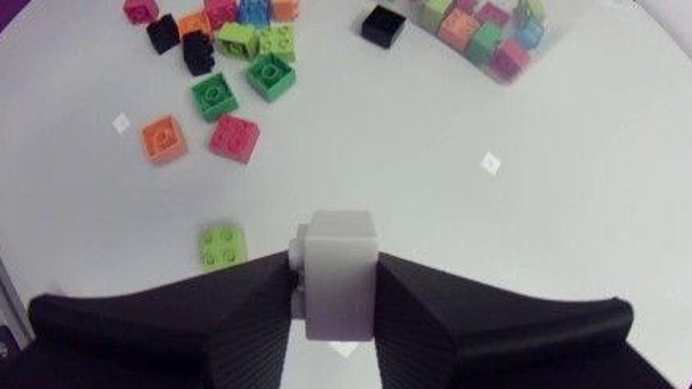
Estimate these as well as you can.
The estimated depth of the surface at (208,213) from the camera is 28 centimetres.
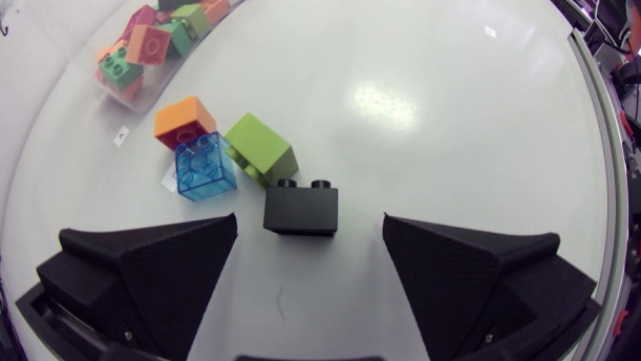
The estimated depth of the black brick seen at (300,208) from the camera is 10 centimetres.
